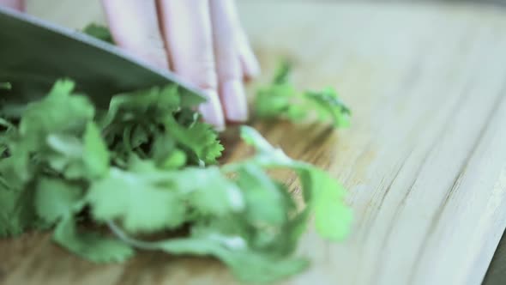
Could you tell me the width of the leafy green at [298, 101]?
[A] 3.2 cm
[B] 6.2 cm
A
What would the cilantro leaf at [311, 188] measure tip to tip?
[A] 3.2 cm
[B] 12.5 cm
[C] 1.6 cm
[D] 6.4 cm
D
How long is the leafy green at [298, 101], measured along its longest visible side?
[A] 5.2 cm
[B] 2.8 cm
A
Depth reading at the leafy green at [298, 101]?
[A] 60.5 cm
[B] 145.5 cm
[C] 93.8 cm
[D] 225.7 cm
A
